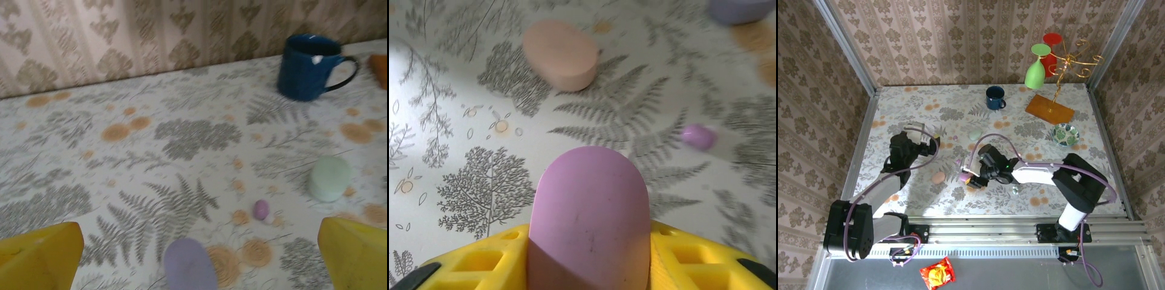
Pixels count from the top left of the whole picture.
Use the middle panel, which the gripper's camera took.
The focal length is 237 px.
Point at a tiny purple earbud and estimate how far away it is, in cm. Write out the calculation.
Position in the image: (699, 136)
Edges: (683, 128), (713, 144)
Size in pixels = sqrt((713 - 683)**2 + (144 - 128)**2) = 34 px
Real size ~ 2.2 cm
Distance = focal length * real size / size in pixels = 237 * 2.2 / 34 = 15.3 cm
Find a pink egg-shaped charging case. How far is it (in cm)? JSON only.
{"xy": [588, 211], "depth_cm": 7.7}
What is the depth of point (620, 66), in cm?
19.0
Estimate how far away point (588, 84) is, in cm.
17.7
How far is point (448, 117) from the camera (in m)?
0.172
